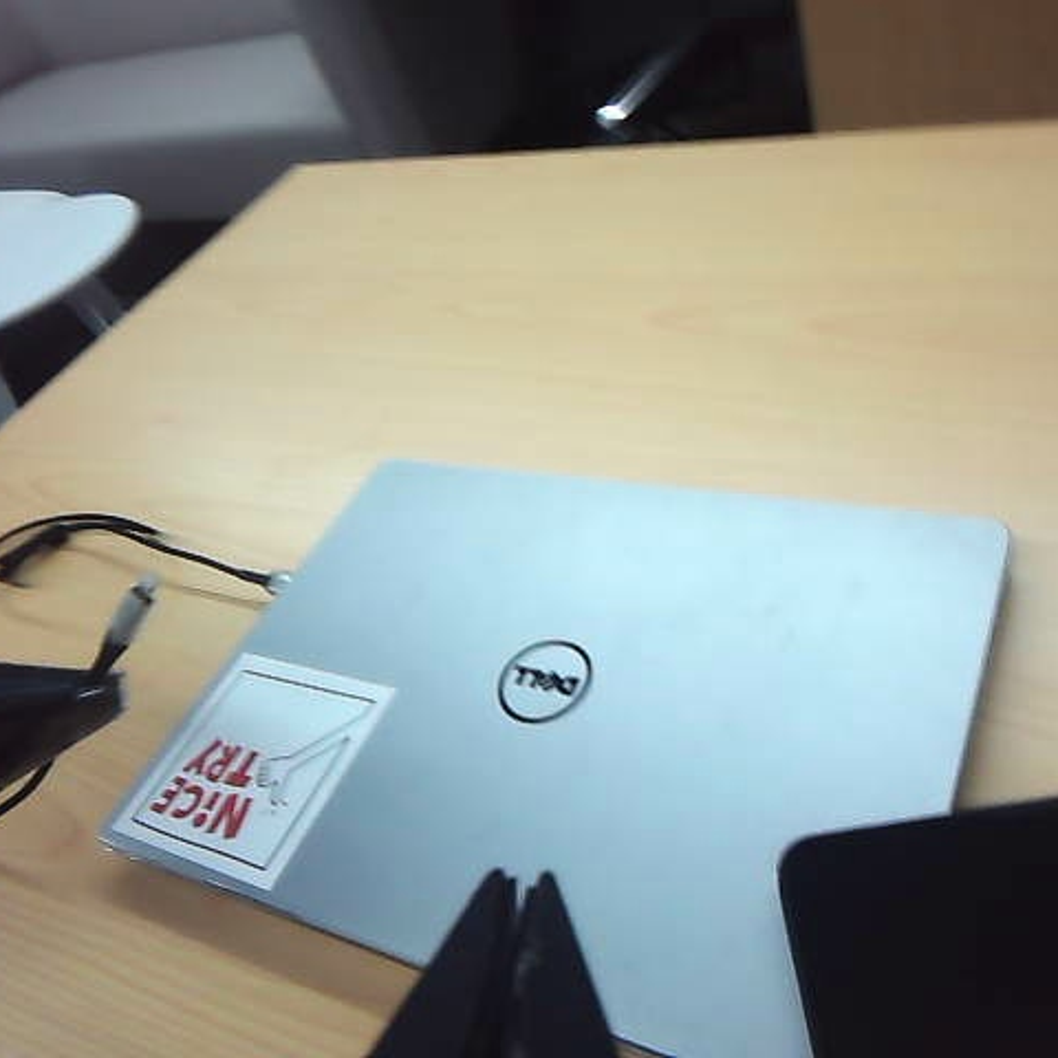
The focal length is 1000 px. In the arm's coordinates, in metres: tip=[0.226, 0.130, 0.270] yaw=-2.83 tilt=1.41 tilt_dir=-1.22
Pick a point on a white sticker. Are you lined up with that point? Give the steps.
White sticker: pixel (232, 803)
Spot straight below the gripper: below the picture
Gap right in the picture: about -0.204 m
Gap up in the picture: about 0.181 m
Picture right, in the arm's axes = (cos(yaw), sin(yaw)) = (cos(-2.83), sin(-2.83)) = (-0.952, -0.307)
Picture up, in the arm's axes = (-sin(yaw), cos(yaw)) = (0.307, -0.952)
Move = gap right * picture right + gap up * picture up = -0.204 * (-0.952, -0.307) + 0.181 * (0.307, -0.952) = (0.250, -0.110) m
Target = tip + move = (0.226, 0.130) + (0.250, -0.110) = (0.476, 0.020) m
Length of the move = sqrt(0.250^2 + (-0.110)^2) = 0.273 m
Lined up (within 0.02 m)? 0.273 >= 0.02, so no
